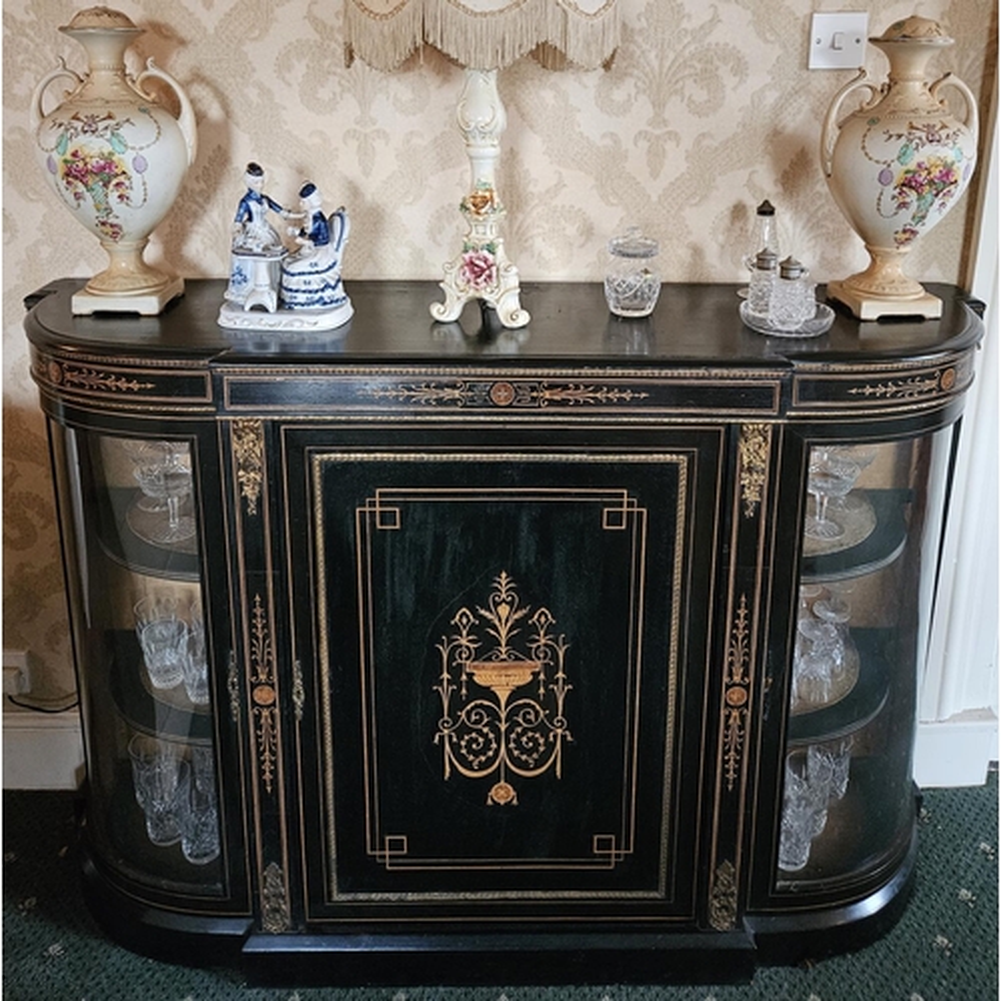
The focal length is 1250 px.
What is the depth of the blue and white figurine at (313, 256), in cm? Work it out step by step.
Edge pixels: (310, 181), (310, 313)
True size ≈ 20.8 cm
Size in the image = 313 - 181 = 132 px
Depth = focal length × true size / size in the image = 1250 × 20.8 / 132 = 197.0 cm
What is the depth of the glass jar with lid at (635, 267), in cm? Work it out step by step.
Edge pixels: (632, 227), (632, 318)
True size ≈ 14.9 cm
Size in the image = 318 - 227 = 91 px
Depth = focal length × true size / size in the image = 1250 × 14.9 / 91 = 204.7 cm
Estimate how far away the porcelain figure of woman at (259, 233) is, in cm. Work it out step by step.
Edge pixels: (260, 165), (229, 302)
True size ≈ 22.3 cm
Size in the image = √((260 - 229)² + (302 - 165)²) = 140 px
Depth = focal length × true size / size in the image = 1250 × 22.3 / 140 = 199.1 cm
